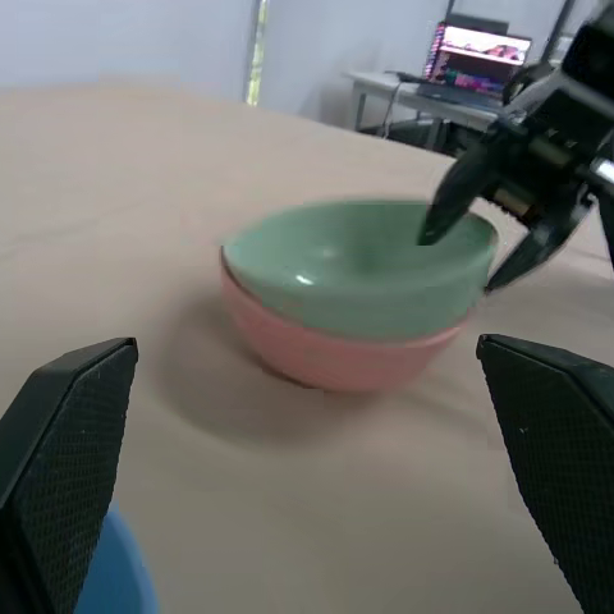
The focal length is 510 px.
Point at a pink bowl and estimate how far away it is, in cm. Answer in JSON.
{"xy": [329, 363], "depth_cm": 23.4}
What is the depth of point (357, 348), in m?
0.224
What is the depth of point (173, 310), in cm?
30.8
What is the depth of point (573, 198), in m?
0.255
